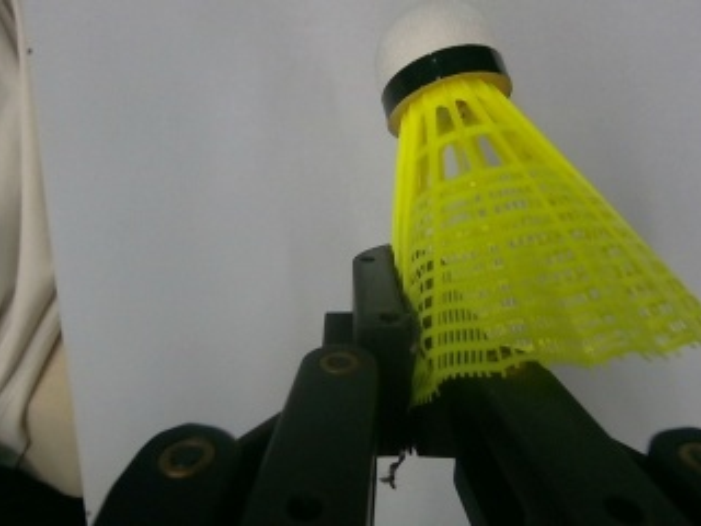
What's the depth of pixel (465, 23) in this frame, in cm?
In camera coordinates, pixel (465, 23) has a depth of 7.6 cm.
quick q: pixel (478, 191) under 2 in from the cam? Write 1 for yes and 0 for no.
0
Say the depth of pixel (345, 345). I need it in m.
From the viewpoint of this photo, pixel (345, 345) is 0.077 m away.
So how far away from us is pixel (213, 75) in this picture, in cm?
The camera is separated from pixel (213, 75) by 20.2 cm.
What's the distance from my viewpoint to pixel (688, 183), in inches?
The range from the camera to pixel (688, 183) is 7.2 in.
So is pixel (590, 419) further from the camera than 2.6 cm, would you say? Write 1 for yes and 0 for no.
1
